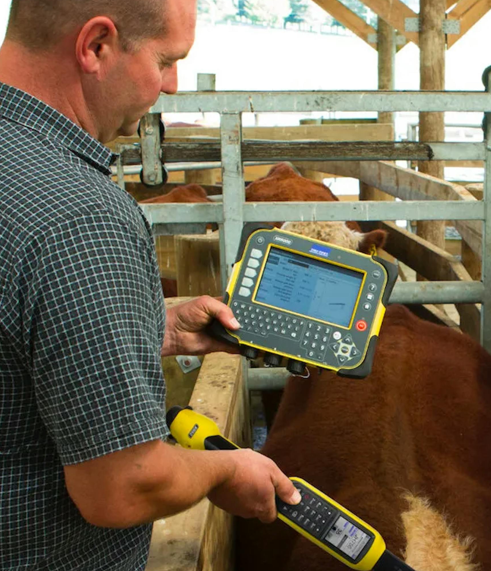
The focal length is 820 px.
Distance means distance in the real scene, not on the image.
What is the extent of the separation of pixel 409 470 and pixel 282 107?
1.26 metres

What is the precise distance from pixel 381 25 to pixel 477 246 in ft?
19.0

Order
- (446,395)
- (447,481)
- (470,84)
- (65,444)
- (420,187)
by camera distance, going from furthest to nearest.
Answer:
(470,84)
(420,187)
(446,395)
(447,481)
(65,444)

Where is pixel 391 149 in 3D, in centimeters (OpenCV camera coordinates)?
(51, -48, 287)

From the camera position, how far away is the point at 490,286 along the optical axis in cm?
292

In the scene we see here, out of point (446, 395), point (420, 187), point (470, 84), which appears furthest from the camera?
point (470, 84)

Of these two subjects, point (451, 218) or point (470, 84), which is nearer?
point (451, 218)

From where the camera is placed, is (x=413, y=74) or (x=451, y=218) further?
(x=413, y=74)

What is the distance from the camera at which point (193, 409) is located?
2.31 meters

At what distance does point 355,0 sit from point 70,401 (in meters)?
41.0

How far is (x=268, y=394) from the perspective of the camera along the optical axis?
364cm

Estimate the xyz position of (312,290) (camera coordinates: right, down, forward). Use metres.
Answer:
(0.14, 0.01, 1.74)

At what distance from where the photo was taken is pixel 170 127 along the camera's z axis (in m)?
8.81

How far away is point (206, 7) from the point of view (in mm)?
35447

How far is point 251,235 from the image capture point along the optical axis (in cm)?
181

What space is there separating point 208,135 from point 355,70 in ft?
81.4

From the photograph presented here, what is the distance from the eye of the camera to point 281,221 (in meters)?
2.98

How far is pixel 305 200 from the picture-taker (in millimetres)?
4385

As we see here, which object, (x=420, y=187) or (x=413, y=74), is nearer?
(x=420, y=187)

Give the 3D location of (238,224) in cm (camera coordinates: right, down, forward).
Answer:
(-2, -21, 285)

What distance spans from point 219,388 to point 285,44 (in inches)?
1295

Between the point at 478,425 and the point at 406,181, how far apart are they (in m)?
2.15

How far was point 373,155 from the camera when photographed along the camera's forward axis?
2879 millimetres
